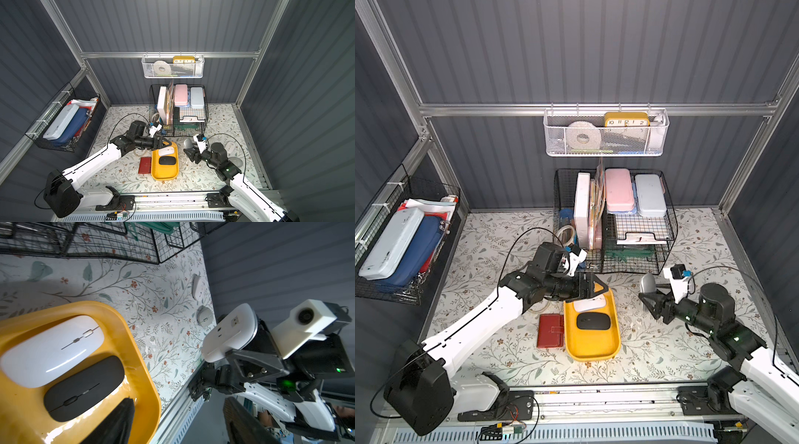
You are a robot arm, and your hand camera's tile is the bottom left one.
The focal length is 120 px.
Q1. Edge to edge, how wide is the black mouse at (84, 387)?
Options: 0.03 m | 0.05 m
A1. 0.05 m

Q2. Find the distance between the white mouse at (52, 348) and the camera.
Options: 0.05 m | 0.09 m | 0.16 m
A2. 0.16 m

